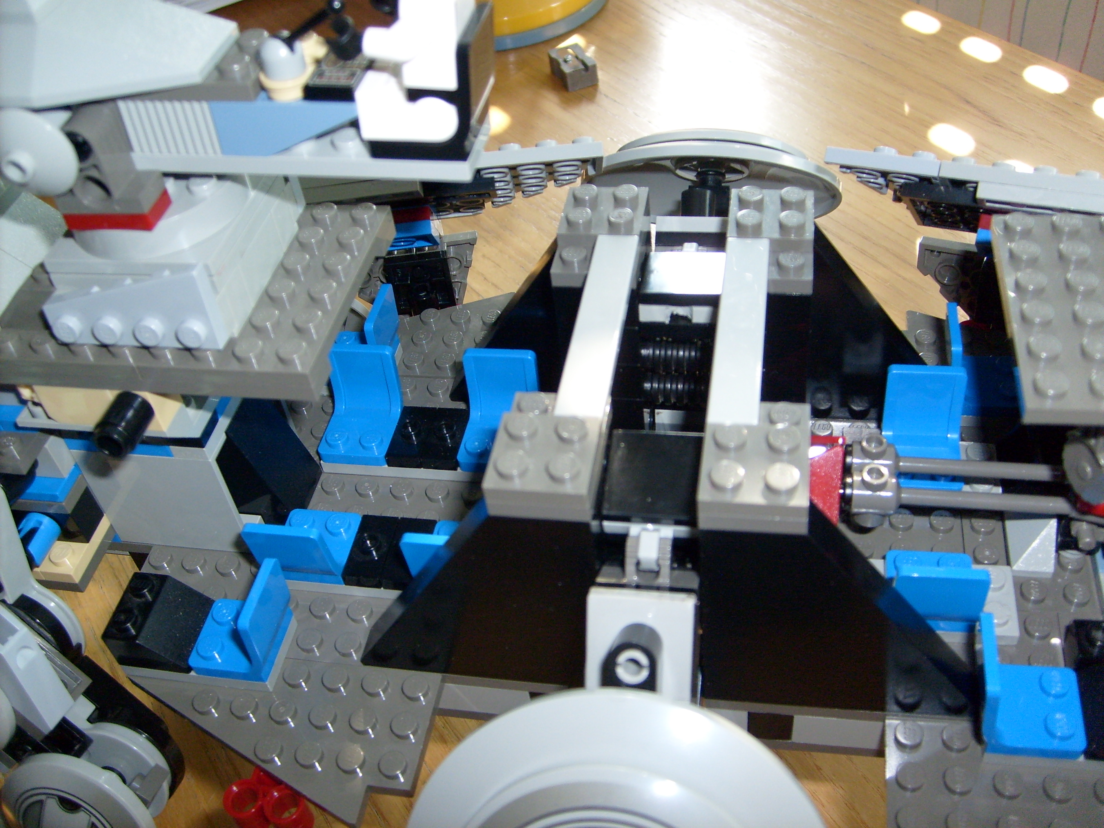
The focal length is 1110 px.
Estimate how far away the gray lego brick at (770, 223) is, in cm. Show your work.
Edges: (770, 189), (770, 293)
Actual size ≈ 1.9 cm
Size in the image = 293 - 189 = 104 px
Distance = focal length * actual size / size in the image = 1110 * 1.9 / 104 = 20.3 cm
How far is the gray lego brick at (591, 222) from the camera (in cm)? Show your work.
Edges: (580, 184), (580, 287)
Actual size ≈ 2.0 cm
Size in the image = 287 - 184 = 103 px
Distance = focal length * actual size / size in the image = 1110 * 2.0 / 103 = 21.6 cm
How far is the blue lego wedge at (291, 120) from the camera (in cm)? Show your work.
Edges: (216, 133), (356, 107)
Actual size ≈ 2.2 cm
Size in the image = sqrt((356 - 216)^2 + (133 - 107)^2) = 142 px
Distance = focal length * actual size / size in the image = 1110 * 2.2 / 142 = 17.2 cm
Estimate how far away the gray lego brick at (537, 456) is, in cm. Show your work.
Edges: (544, 392), (544, 519)
Actual size ≈ 2.0 cm
Size in the image = 519 - 392 = 127 px
Distance = focal length * actual size / size in the image = 1110 * 2.0 / 127 = 17.5 cm
